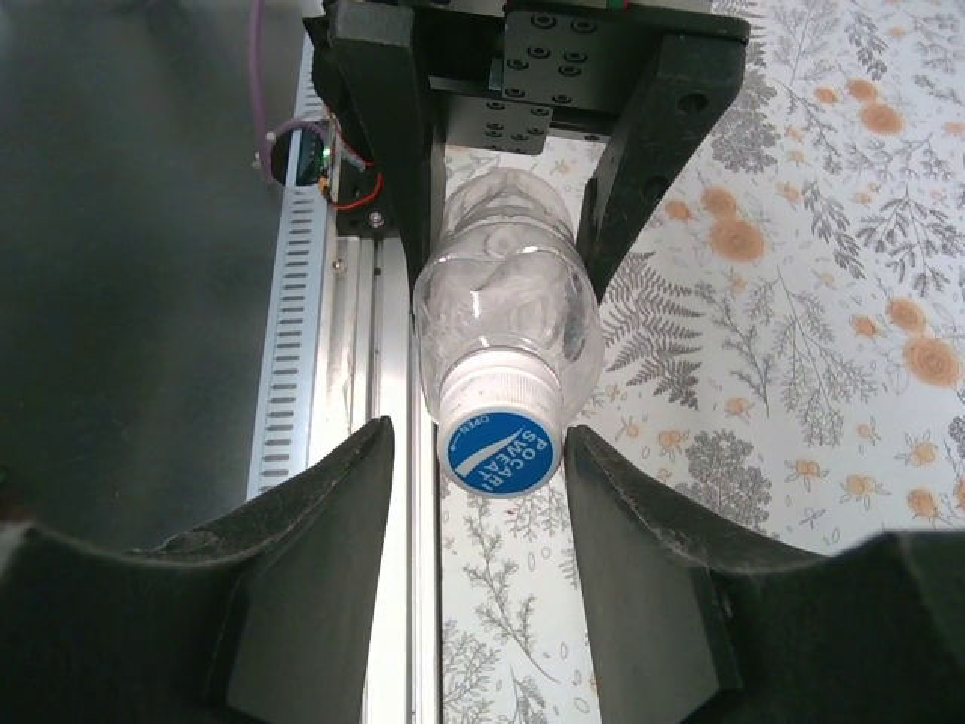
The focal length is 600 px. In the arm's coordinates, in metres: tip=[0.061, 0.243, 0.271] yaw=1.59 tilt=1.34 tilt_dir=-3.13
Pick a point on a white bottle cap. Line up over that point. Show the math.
White bottle cap: pixel (501, 403)
Where the gripper would land: (478, 435)
Offset right in the picture ~ 0.005 m
Offset up in the picture ~ 0.002 m
Picture right, in the arm's axes = (cos(yaw), sin(yaw)) = (cos(1.59), sin(1.59)) = (-0.019, 1.000)
Picture up, in the arm's axes = (-sin(yaw), cos(yaw)) = (-1.000, -0.019)
Move = offset right * picture right + offset up * picture up = 0.005 * (-0.019, 1.000) + 0.002 * (-1.000, -0.019) = (-0.002, 0.005) m
New position = tip + move = (0.061, 0.243) + (-0.002, 0.005) = (0.059, 0.248) m
Length of the move = sqrt((-0.002)**2 + 0.005**2) = 0.005 m
Already lined up (within 0.02 m)? 0.005 < 0.02, so yes
